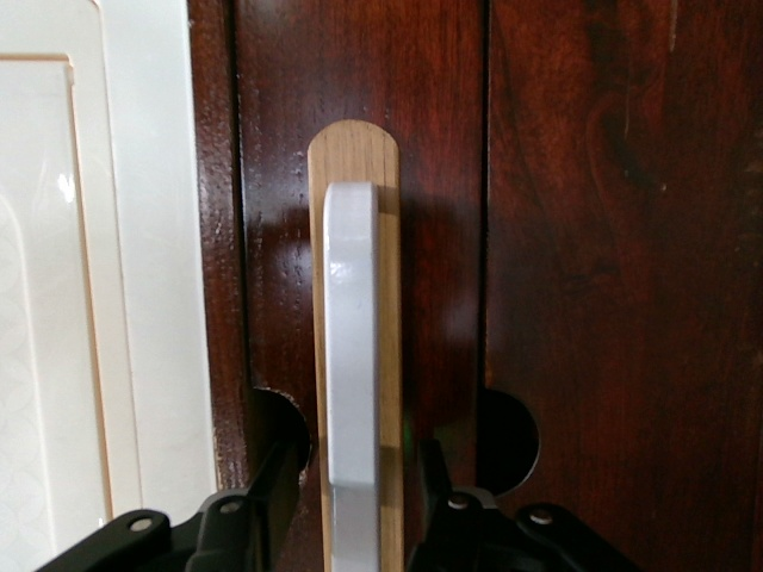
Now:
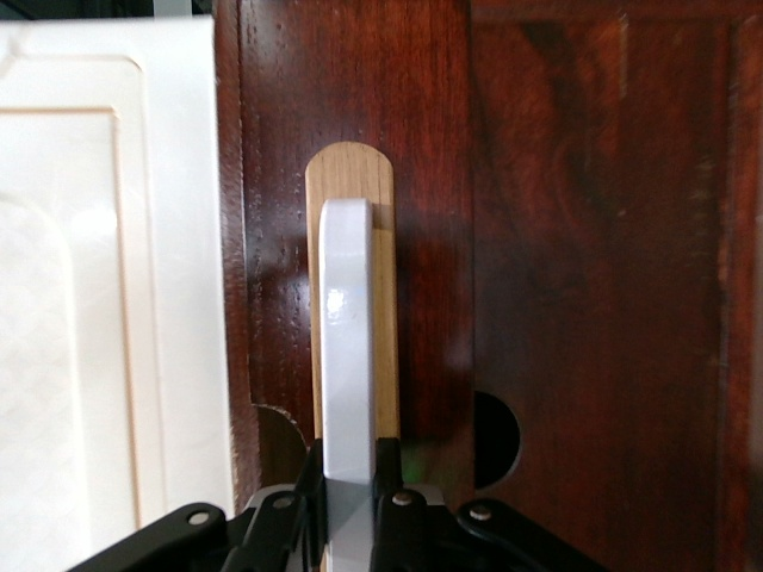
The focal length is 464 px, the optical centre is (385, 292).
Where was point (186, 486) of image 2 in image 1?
[164, 492]
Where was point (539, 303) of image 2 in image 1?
[565, 291]
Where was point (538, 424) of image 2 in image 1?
[559, 426]
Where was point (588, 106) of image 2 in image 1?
[630, 60]
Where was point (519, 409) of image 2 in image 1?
[538, 409]
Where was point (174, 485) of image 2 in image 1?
[151, 491]
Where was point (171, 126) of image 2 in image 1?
[137, 79]
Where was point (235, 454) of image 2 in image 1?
[219, 457]
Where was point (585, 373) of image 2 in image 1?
[614, 370]
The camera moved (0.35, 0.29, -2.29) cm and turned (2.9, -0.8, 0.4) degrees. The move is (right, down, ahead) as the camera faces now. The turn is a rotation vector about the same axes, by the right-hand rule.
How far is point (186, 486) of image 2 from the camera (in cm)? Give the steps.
Match in image 1: (164, 492)
Lens distortion: small
With the camera's turn undone = (164, 492) rotated by (-2.9, 0.8, -0.4) degrees = (168, 521)
Disparity in y = 521 - 486 = 35 px
Pixels from centre = 521 - 292 = 229 px
Depth = (focal length * move down - pixels from centre * move ahead) / disparity = (464 * 0.29 - 229 * (-2.29)) / 35 = (134.56 - (-524.41)) / 35 = 658.97 / 35 = 18.8 cm
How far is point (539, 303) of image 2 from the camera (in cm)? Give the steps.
Match in image 1: (565, 291)
Lens distortion: small
With the camera's turn undone = (565, 291) rotated by (-2.9, 0.8, -0.4) degrees = (573, 313)
Disparity in x = 573 - 539 = 34 px
Pixels from centre = 573 - 385 = 188 px
Depth = (focal length * move right - pixels from centre * move ahead) / disparity = (464 * 0.35 - 188 * (-2.29)) / 34 = (162.4 - (-430.52)) / 34 = 592.92 / 34 = 17.4 cm
